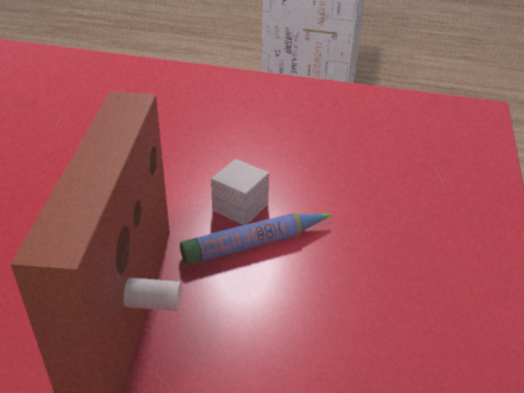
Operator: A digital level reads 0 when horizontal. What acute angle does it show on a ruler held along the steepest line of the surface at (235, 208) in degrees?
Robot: 90
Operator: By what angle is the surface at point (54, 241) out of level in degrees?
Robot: 0
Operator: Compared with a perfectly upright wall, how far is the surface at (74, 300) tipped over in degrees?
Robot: 0
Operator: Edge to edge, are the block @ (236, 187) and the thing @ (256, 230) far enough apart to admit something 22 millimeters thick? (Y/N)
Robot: N
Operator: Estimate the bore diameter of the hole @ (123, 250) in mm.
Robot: 26
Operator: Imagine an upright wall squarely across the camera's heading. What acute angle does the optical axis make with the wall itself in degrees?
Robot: 51
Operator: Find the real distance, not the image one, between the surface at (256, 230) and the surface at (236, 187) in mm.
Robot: 35
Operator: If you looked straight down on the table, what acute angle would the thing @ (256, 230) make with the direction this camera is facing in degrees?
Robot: 67
